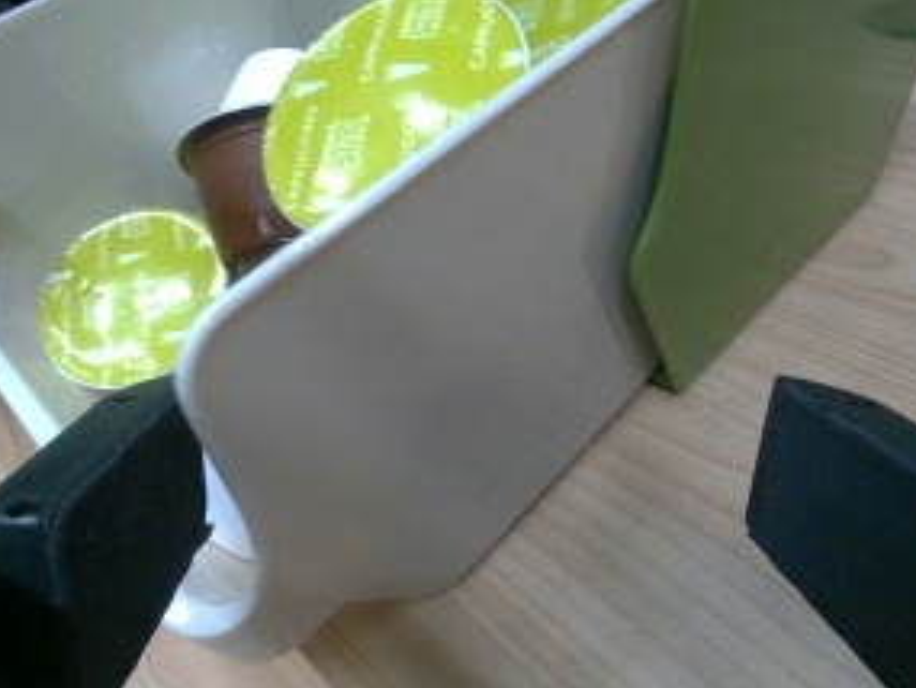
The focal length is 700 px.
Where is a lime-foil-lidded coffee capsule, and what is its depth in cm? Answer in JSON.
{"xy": [136, 278], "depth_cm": 18.3}
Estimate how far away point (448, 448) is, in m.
0.135
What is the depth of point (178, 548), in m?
0.080
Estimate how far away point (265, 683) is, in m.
0.164
